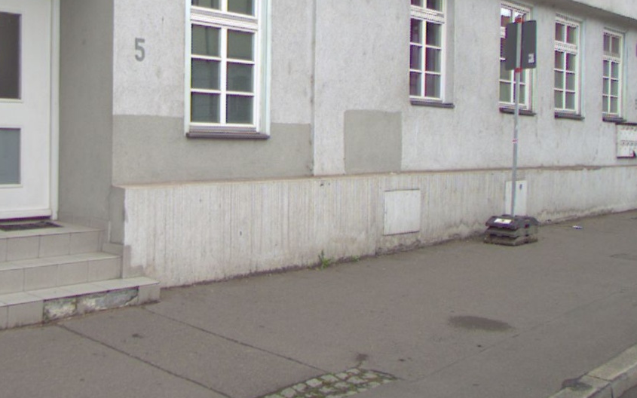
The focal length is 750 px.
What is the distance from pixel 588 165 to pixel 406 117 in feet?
18.2

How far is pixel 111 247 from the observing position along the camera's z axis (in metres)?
6.39

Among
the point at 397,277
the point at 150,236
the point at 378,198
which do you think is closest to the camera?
the point at 150,236

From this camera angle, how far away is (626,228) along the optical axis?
42.1 ft

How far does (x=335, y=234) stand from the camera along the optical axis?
8618 mm

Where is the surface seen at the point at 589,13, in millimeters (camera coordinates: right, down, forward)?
(4630, -3160, 14357)

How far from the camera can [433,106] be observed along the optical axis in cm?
1044

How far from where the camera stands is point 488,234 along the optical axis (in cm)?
1128

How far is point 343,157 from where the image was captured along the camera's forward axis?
8898 mm

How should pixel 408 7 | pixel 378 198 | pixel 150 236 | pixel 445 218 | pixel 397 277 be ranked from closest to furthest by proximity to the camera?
pixel 150 236
pixel 397 277
pixel 378 198
pixel 408 7
pixel 445 218

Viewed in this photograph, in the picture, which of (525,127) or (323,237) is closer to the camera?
(323,237)

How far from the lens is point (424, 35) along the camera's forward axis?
409 inches

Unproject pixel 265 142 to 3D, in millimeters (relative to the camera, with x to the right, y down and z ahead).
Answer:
(-557, -571, 7926)

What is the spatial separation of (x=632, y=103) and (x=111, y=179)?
12595 millimetres

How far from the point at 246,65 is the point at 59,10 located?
6.57 ft

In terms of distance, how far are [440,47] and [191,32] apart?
15.9 feet

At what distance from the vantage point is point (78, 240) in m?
6.25

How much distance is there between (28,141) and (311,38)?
3364 mm

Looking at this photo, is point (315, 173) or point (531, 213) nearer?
point (315, 173)

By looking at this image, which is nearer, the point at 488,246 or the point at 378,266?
the point at 378,266

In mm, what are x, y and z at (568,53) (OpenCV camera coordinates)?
(4163, -2413, 13955)

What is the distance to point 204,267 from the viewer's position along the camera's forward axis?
7.08m

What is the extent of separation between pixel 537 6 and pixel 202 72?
743 cm
